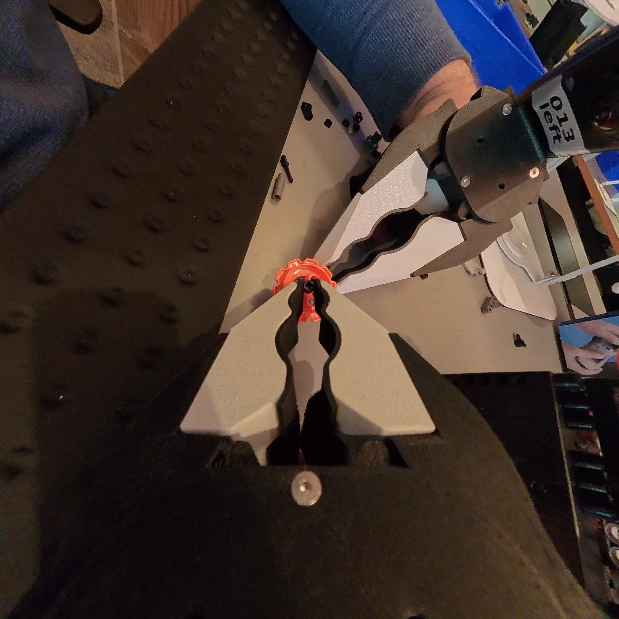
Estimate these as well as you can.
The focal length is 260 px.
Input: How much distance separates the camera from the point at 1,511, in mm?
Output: About 82 millimeters from the camera.
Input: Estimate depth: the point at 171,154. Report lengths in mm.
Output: Roughly 150 millimeters from the viewpoint.
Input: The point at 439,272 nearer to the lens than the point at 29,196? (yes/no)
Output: No
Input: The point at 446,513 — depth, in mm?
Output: Estimated at 46 millimeters.
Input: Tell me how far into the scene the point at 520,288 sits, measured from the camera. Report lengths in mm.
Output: Roughly 350 millimeters.
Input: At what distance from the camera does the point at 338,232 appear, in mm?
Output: 166 millimeters.
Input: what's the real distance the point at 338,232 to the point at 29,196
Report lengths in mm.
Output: About 149 millimeters.
